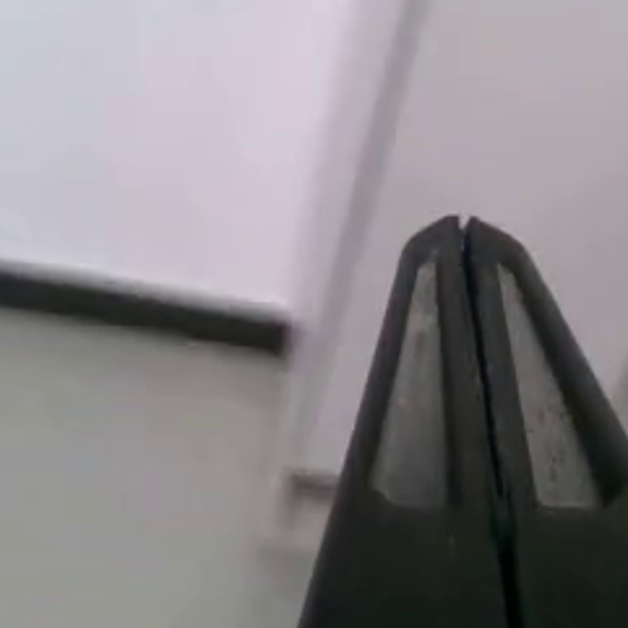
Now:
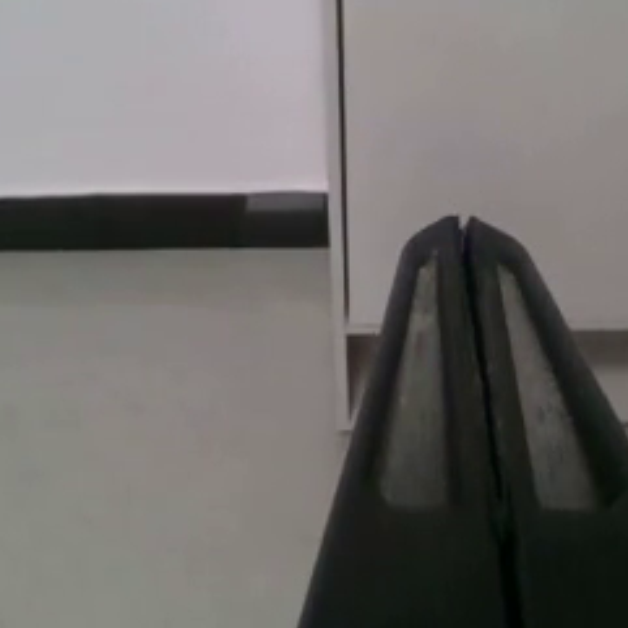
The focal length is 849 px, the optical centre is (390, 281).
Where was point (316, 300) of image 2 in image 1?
[257, 406]
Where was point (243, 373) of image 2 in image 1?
[182, 467]
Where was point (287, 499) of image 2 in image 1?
[204, 595]
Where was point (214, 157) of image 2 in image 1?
[191, 265]
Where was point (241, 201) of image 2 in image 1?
[206, 304]
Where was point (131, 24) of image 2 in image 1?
[143, 151]
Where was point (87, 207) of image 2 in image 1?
[64, 284]
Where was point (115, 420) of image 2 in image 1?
[61, 495]
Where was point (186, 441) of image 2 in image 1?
[122, 526]
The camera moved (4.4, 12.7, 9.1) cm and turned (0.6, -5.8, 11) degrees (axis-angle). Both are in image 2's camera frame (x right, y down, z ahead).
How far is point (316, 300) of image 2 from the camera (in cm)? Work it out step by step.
Match in image 1: (257, 406)
Lens distortion: small
With the camera's turn undone = (257, 406) rotated by (-0.6, 5.8, -11) degrees = (370, 429)
Disparity in y = 429 - 300 = 129 px
Pixels from centre = 429 - 281 = 148 px
Depth = (focal length * move down - pixels from centre * move ahead) / disparity = (849 * 12.7 - 148 * 9.1) / 129 = (10782.3 - 1346.8) / 129 = 9435.5 / 129 = 73.1 cm
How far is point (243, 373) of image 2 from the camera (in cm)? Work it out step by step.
Match in image 1: (182, 467)
Lens distortion: small
With the camera's turn undone = (182, 467) rotated by (-0.6, 5.8, -11) degrees = (310, 501)
Disparity in y = 501 - 373 = 128 px
Pixels from centre = 501 - 281 = 220 px
Depth = (focal length * move down - pixels from centre * move ahead) / disparity = (849 * 12.7 - 220 * 9.1) / 128 = (10782.3 - 2002) / 128 = 8780.3 / 128 = 68.6 cm
